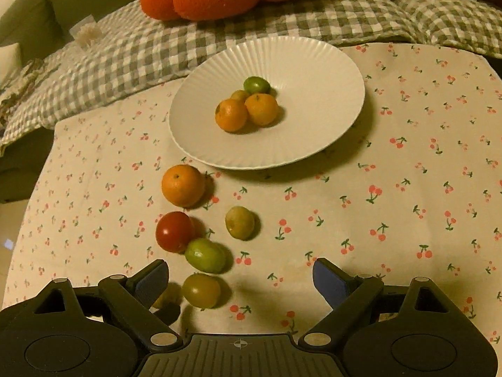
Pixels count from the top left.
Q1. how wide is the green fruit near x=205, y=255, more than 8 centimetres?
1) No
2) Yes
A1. 1

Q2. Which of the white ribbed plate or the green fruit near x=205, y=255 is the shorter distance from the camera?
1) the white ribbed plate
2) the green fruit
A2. 2

